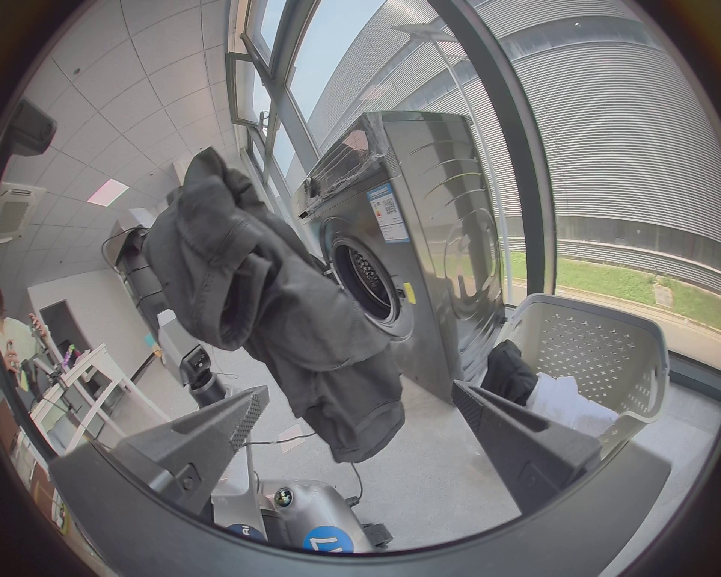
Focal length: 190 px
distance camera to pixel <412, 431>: 23.4 inches.
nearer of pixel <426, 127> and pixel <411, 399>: Pixel <426, 127>.
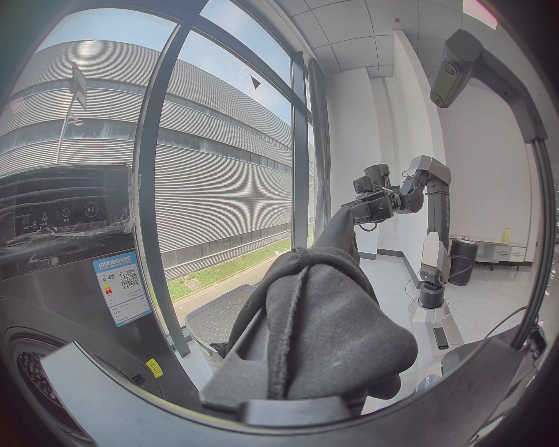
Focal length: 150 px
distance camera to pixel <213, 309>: 21.5 inches.
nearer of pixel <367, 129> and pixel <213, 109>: Pixel <213, 109>.
